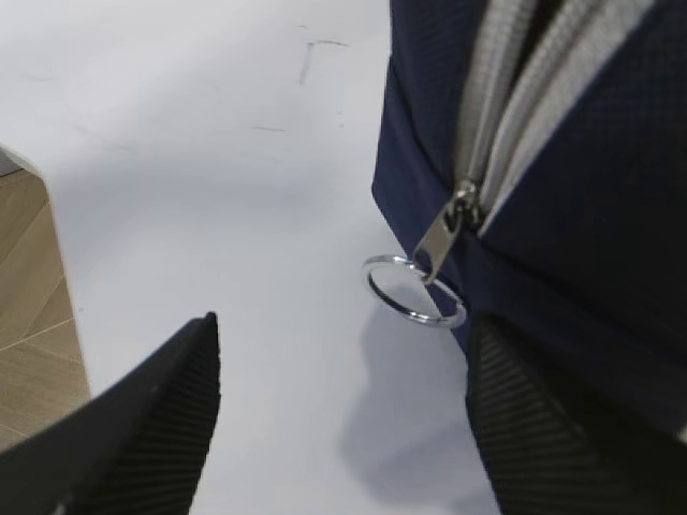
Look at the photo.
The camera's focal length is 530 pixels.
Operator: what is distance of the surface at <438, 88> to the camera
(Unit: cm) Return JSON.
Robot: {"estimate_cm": 10.1}
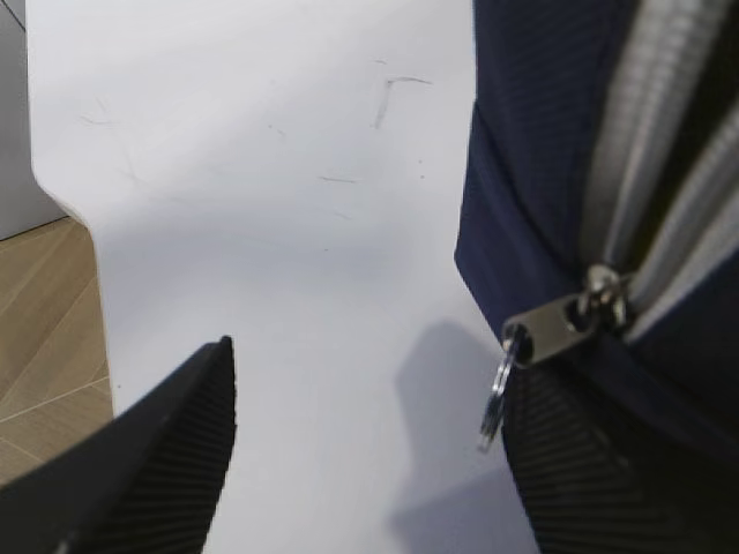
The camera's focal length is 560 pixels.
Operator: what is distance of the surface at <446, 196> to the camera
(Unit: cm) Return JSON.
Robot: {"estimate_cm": 22.5}
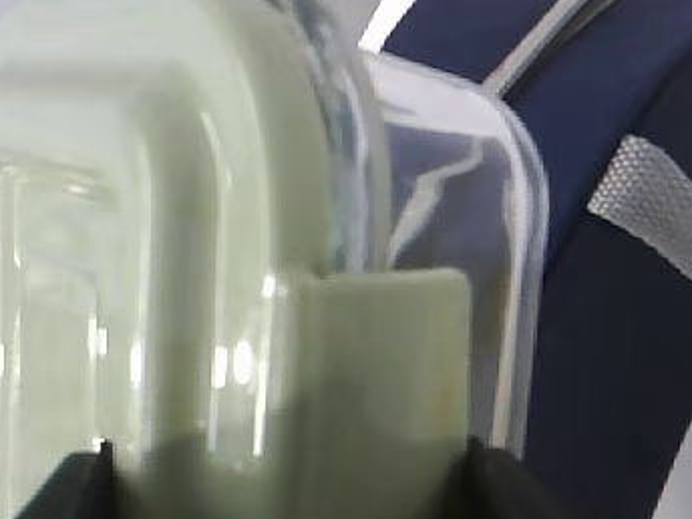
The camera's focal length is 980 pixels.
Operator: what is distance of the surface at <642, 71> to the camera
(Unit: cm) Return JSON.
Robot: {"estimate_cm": 23.1}
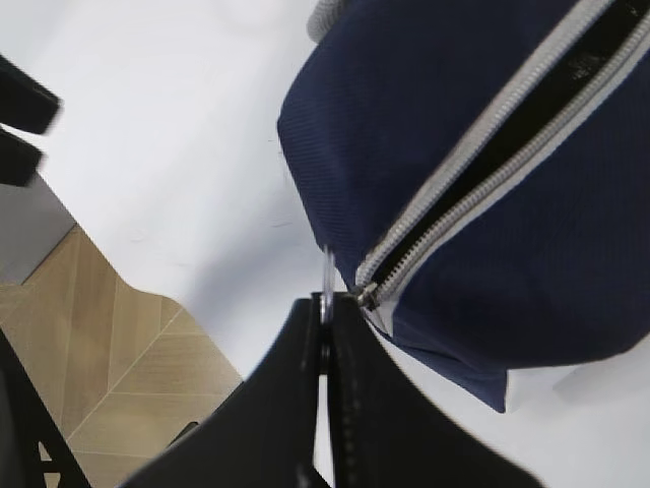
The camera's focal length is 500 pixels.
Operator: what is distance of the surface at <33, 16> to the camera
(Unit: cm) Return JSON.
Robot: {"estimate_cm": 55.0}
